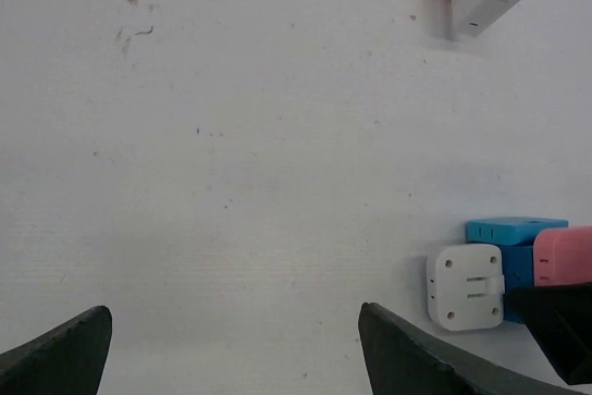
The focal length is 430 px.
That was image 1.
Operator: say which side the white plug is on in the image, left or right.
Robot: right
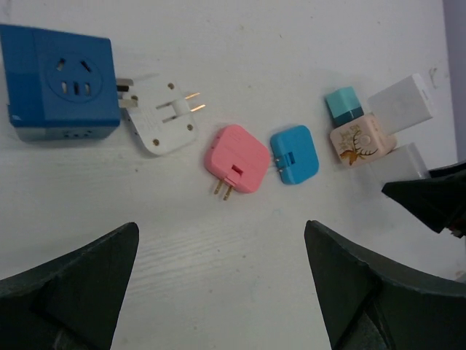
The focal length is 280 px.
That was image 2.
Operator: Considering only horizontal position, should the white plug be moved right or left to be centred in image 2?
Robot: right
